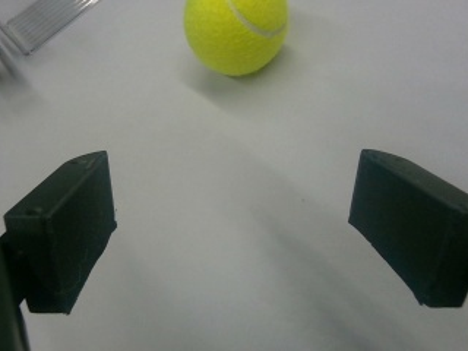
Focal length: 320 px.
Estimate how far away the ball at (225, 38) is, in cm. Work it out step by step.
Actual size ≈ 6.0 cm
Edge pixels: (186, 38), (284, 38)
Apparent size = 284 - 186 = 98 px
Depth = focal length · actual size / apparent size = 320 · 6.0 / 98 = 19.6 cm
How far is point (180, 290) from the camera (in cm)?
16.0
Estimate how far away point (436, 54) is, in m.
0.185
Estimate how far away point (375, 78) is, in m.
0.190
